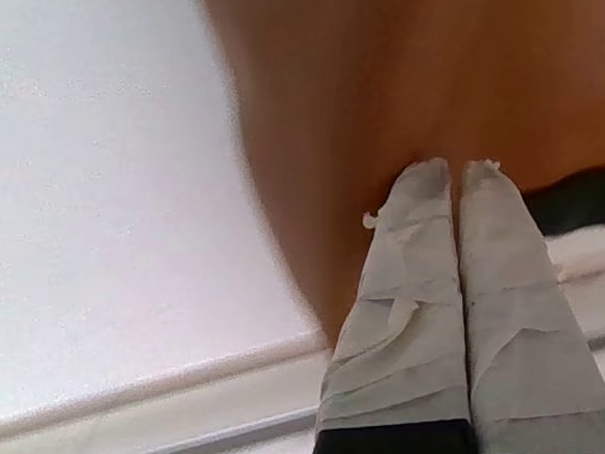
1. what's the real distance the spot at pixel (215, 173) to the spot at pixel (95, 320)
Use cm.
7.4 cm or so.
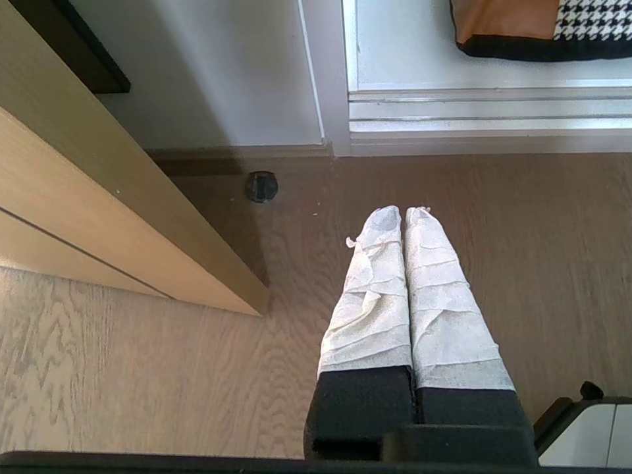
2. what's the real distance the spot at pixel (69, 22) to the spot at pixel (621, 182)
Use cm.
90.1 cm or so.
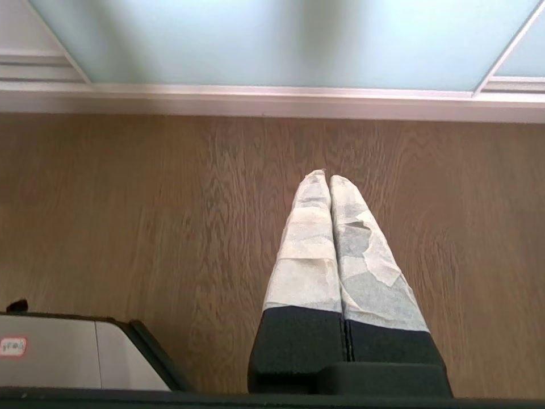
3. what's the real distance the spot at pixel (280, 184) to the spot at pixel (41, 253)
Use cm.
50.3 cm or so.
